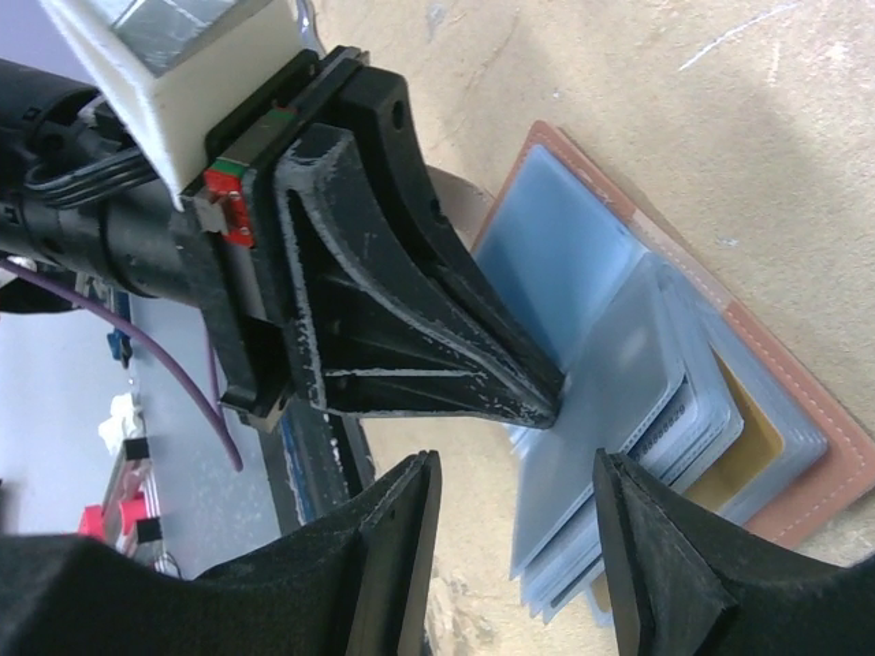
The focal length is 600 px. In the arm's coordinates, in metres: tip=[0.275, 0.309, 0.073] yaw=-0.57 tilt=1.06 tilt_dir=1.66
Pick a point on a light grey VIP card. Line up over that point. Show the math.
Light grey VIP card: pixel (625, 376)
Spot straight below the gripper: (597, 424)
Gap right in the image ≈ 0.007 m
Gap up in the image ≈ 0.014 m
Image right, in the arm's axes = (cos(yaw), sin(yaw)) = (cos(-0.57), sin(-0.57)) = (0.842, -0.540)
Image up, in the arm's axes = (-sin(yaw), cos(yaw)) = (0.540, 0.842)
Move = gap right × image right + gap up × image up = 0.007 × (0.842, -0.540) + 0.014 × (0.540, 0.842) = (0.013, 0.008) m
Goal = tip + move = (0.275, 0.309) + (0.013, 0.008) = (0.288, 0.317) m
Length of the move = √(0.013² + 0.008²) = 0.015 m
Lined up before the move (within 0.02 m)? 0.015 < 0.02, so yes
